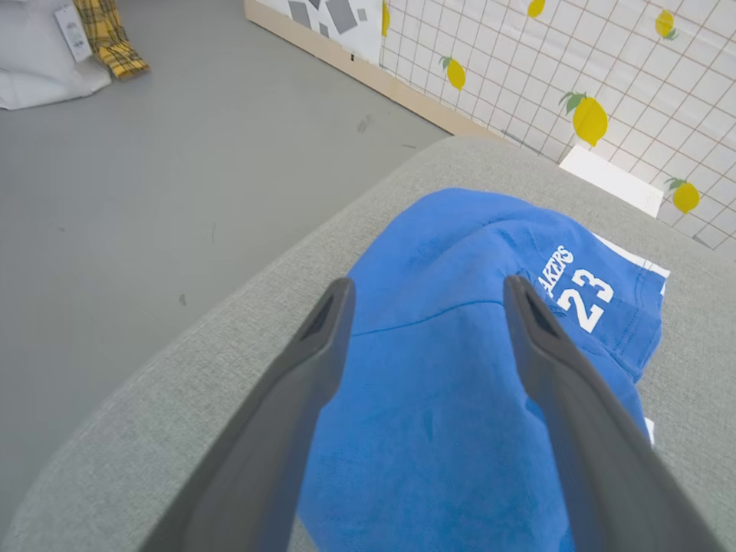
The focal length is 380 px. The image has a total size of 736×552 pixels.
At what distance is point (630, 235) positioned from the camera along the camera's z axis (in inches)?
12.63

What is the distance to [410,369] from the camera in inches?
6.96

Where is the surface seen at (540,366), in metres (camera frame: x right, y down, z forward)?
(0.037, 0.020, 0.078)

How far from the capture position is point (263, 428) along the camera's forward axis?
0.067 metres

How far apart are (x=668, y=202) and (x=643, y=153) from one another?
4.85 inches

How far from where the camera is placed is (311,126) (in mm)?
986

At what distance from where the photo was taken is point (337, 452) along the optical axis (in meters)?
0.176

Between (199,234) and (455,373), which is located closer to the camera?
(455,373)

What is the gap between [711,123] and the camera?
1.959 ft

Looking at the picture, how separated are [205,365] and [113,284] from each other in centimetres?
56.1

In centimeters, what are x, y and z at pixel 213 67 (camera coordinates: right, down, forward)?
(-44.4, -60.3, 110.2)

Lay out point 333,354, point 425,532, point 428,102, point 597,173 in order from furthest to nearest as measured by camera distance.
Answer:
1. point 428,102
2. point 597,173
3. point 425,532
4. point 333,354

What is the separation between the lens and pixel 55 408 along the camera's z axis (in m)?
0.570

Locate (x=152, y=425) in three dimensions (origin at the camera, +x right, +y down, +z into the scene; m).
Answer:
(-0.119, 0.084, 0.224)

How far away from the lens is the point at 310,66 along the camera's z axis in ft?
3.790

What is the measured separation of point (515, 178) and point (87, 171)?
0.886 metres

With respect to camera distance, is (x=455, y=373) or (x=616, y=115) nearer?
(x=455, y=373)

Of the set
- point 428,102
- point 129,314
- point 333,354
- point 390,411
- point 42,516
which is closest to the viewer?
point 333,354

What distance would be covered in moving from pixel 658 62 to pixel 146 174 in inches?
41.12

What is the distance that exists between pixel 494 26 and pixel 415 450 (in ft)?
2.904

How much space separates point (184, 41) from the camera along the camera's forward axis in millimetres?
1178

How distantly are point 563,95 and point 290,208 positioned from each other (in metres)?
0.637
